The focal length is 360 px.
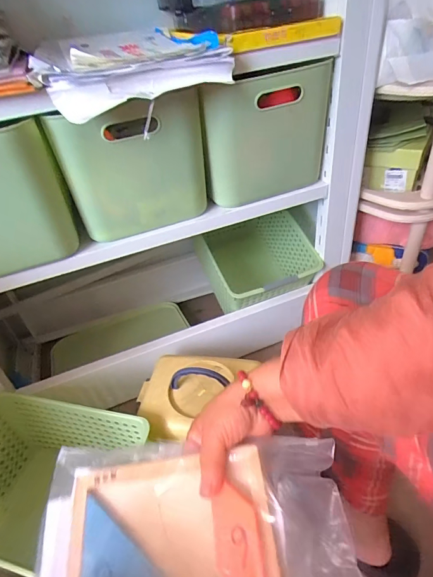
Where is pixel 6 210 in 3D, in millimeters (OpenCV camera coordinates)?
(-274, -101, 476)

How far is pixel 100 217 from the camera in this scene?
1.808 ft

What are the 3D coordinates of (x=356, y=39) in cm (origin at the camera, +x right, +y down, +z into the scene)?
(26.2, -46.5, 68.0)

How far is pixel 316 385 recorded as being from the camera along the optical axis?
0.315m

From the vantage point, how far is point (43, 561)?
335mm

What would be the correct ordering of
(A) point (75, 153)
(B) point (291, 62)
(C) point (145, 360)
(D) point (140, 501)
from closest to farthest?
(D) point (140, 501), (A) point (75, 153), (B) point (291, 62), (C) point (145, 360)

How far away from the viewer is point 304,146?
0.622 meters

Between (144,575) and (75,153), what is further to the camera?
(75,153)

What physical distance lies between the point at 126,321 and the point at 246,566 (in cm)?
78.8

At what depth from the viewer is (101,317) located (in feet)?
3.309

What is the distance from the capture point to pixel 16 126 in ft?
1.393

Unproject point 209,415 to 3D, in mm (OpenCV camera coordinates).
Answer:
(-7, 119, 342)

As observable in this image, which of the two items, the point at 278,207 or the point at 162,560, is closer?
the point at 162,560

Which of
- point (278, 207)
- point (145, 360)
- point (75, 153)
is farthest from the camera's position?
point (145, 360)

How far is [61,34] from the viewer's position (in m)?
0.600

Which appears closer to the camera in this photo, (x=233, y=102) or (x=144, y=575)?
(x=144, y=575)

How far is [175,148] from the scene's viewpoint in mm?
529

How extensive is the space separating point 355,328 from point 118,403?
612 millimetres

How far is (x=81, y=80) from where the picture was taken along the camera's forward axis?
0.412m

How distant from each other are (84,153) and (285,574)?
1.625 ft

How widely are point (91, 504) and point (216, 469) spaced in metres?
0.125

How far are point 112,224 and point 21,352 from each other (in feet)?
1.751

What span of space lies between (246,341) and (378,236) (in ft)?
1.323
